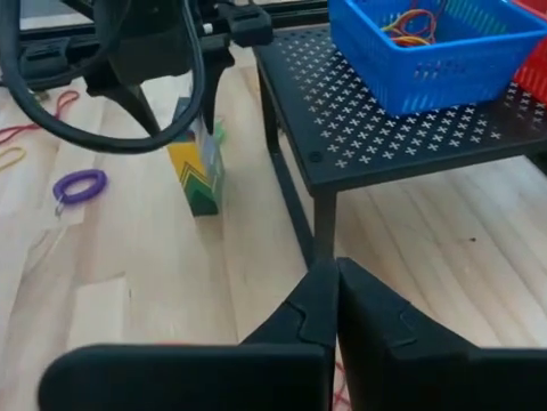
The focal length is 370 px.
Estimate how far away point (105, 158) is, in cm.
44.4
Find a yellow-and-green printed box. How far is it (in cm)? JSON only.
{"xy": [193, 150], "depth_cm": 30.9}
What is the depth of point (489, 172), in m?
0.42
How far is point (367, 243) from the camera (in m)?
0.36
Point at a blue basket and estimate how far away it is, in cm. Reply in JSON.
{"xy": [457, 72], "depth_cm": 23.7}
